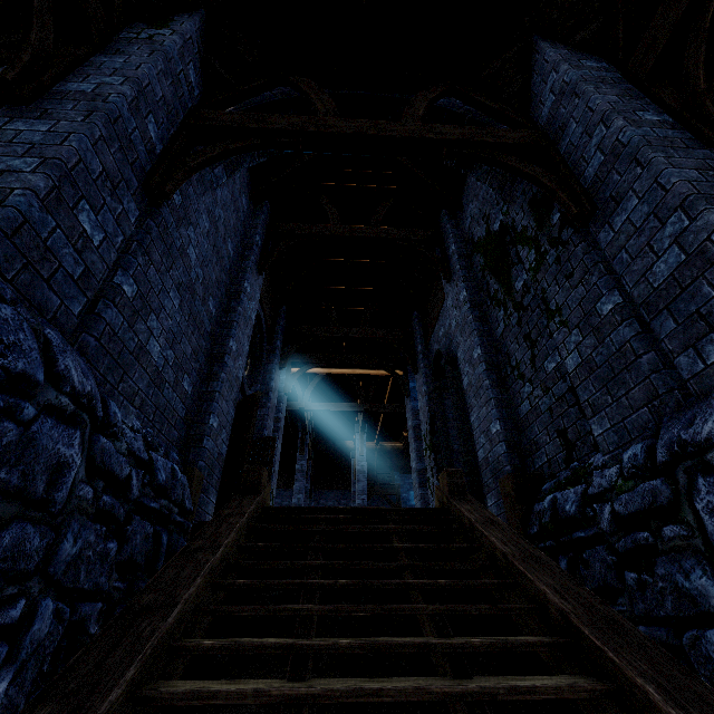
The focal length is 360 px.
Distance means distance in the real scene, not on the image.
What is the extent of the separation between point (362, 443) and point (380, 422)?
13.6 ft

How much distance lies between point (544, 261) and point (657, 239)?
161cm

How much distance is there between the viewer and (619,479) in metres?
2.95

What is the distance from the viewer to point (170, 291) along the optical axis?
3.97 meters

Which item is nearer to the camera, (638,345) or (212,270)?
(638,345)

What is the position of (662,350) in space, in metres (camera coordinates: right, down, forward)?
(2.51, -0.05, 2.94)

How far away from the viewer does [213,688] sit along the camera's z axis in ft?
6.29

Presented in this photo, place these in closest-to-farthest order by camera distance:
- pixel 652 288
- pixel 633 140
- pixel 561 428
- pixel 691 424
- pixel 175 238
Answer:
pixel 691 424 < pixel 652 288 < pixel 633 140 < pixel 175 238 < pixel 561 428

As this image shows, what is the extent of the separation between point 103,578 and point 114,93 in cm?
382

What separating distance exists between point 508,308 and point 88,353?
5.71 m

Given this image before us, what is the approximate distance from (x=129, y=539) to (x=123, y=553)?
0.13 m

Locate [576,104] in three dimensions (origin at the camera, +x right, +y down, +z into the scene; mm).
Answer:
(2421, -2791, 3943)

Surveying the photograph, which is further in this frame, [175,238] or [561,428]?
[561,428]

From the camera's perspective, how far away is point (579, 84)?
390 cm

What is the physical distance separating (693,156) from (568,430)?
9.57 feet

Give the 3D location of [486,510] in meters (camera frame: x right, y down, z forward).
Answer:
(1.66, 1.96, 4.56)

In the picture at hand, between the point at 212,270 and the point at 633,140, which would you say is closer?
the point at 633,140

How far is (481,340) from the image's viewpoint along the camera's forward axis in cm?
665

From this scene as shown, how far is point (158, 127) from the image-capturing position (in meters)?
3.62

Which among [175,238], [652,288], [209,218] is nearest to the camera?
[652,288]

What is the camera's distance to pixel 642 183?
3037 mm

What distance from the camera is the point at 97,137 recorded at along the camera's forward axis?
2736 mm

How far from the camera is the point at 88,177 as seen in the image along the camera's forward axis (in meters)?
2.65
